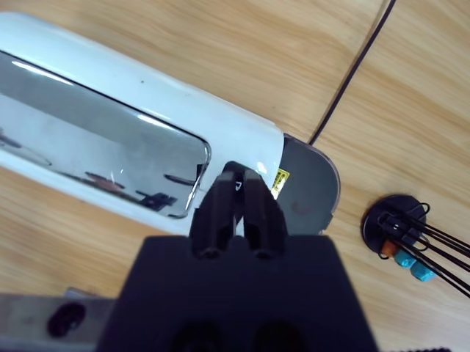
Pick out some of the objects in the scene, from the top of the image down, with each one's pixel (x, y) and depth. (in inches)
white toaster: [87, 120]; 4.5 in
black wire rack: [400, 220]; 13.9 in

